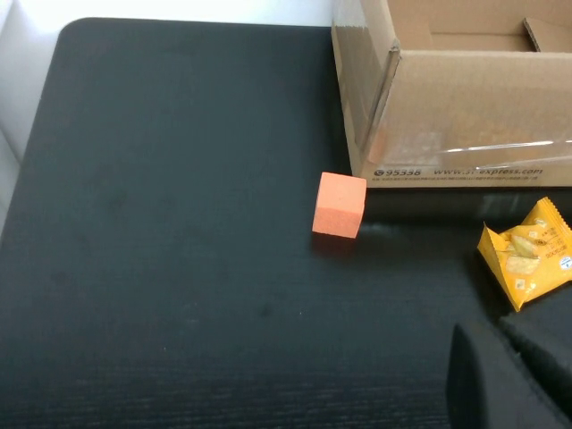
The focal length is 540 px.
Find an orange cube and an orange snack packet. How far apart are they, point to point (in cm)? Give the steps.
Orange cube: pixel (340, 203), depth ≈ 42.3 cm
Orange snack packet: pixel (529, 256), depth ≈ 41.5 cm
Gap in the image plane ≈ 14.8 cm
Depth gap = 42.3 - 41.5 = 0.8 cm
Distance = sqrt(gap in the image plane^2 + depth gap^2) = sqrt(14.8^2 + 0.8^2) = 14.8 cm
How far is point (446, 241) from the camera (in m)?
0.449
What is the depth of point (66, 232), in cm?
43.5
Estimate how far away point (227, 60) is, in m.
0.566
